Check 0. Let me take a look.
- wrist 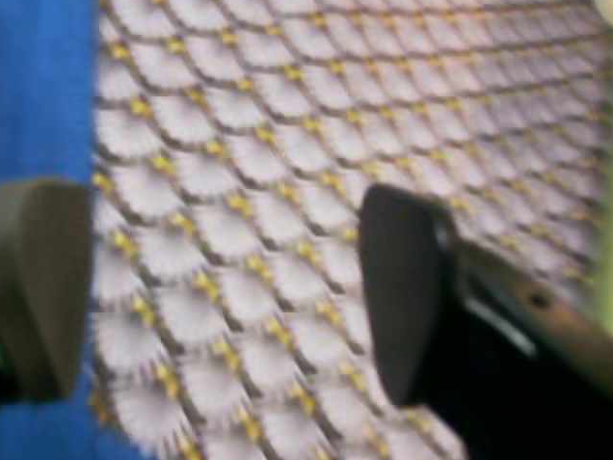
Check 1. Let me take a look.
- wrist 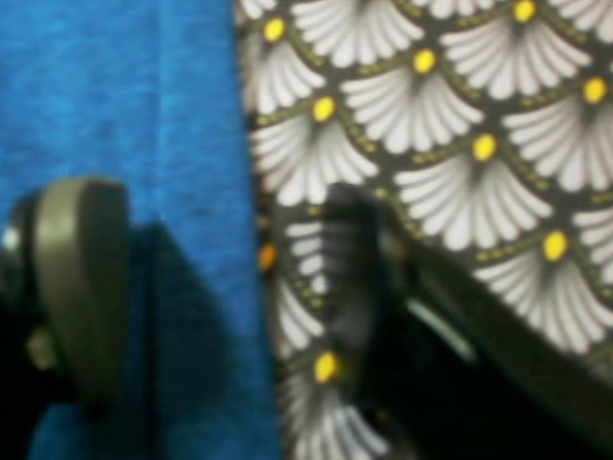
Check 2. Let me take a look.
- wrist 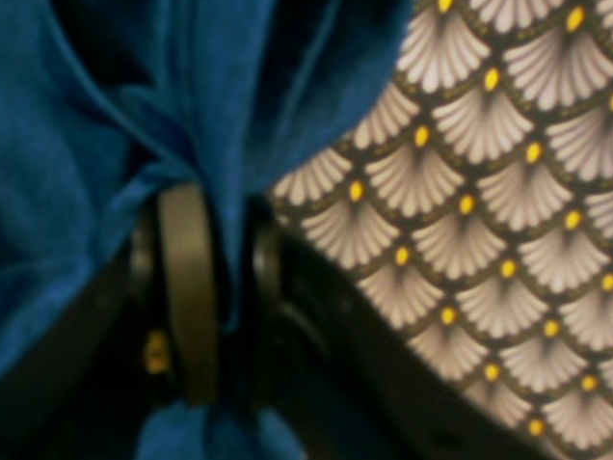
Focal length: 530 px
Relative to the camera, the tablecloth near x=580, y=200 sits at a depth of 0.191 m.
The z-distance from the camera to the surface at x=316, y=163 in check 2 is 0.168 m.
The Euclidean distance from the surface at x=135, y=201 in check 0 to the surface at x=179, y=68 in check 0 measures 0.070 m.
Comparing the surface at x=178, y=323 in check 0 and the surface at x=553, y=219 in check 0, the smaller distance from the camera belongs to the surface at x=178, y=323 in check 0.
